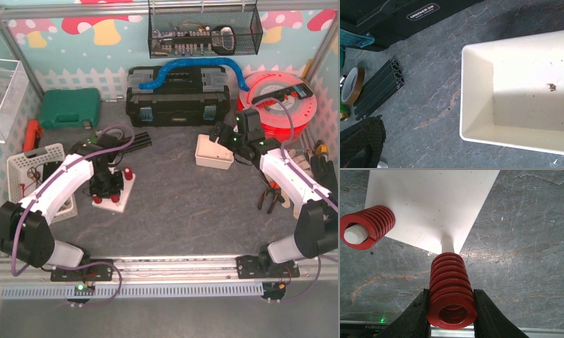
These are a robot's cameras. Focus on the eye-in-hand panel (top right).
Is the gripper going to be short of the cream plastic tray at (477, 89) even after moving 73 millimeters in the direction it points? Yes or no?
yes

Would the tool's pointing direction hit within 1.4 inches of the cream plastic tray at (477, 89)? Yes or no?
no

